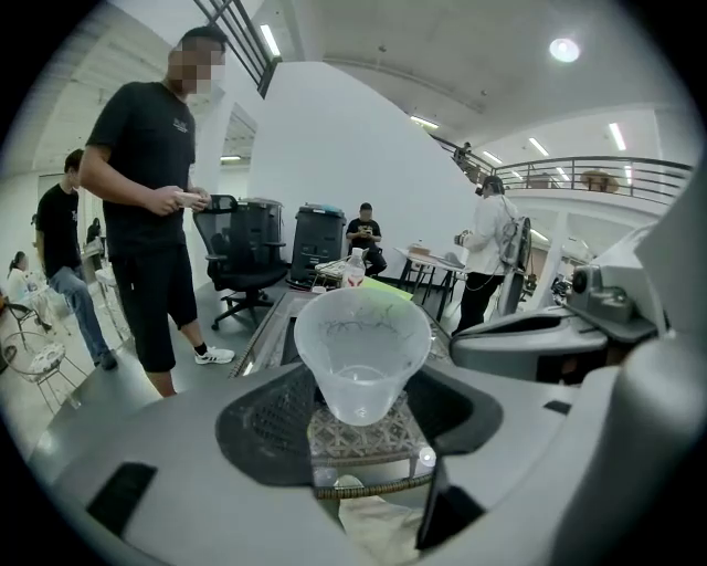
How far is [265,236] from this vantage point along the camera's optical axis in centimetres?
203.8

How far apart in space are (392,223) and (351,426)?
306.7 centimetres

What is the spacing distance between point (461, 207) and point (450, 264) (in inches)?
85.30

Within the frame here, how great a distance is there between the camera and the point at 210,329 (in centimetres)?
121.7

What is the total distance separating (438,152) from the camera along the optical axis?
2531 mm

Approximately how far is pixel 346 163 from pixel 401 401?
3.169 metres

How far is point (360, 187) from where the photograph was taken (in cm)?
265.5

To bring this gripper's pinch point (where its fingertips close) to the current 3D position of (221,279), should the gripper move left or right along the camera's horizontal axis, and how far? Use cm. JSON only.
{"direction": "left", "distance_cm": 109.1}

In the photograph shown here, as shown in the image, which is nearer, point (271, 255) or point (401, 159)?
point (271, 255)

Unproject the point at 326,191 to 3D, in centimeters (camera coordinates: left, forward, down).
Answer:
(50.9, 262.4, -155.0)

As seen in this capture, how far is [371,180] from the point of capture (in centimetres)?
263.4

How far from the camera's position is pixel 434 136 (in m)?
3.848

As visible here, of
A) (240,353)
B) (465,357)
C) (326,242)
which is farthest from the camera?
(326,242)

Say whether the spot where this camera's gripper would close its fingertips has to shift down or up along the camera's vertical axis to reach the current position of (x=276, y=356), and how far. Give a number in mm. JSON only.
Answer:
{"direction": "down", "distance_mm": 139}

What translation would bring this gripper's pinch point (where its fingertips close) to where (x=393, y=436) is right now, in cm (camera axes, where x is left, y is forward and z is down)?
(-6.4, 14.0, 24.3)

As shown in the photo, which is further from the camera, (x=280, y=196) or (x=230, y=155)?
(x=230, y=155)

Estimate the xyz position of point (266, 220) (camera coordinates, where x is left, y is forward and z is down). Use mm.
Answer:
(1183, 1981, -820)

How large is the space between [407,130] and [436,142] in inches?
110.77

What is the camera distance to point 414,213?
2913 millimetres

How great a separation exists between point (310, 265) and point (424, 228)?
226.8cm

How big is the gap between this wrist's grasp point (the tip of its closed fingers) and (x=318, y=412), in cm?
27.9

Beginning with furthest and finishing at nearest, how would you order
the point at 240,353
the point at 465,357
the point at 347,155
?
the point at 347,155
the point at 240,353
the point at 465,357

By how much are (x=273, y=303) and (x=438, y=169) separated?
3579 mm

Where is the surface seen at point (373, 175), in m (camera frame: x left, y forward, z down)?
(-0.307, 2.601, -1.865)

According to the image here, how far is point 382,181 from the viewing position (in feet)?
8.715

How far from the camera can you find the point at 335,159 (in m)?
2.446

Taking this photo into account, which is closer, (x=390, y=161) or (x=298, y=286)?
(x=298, y=286)
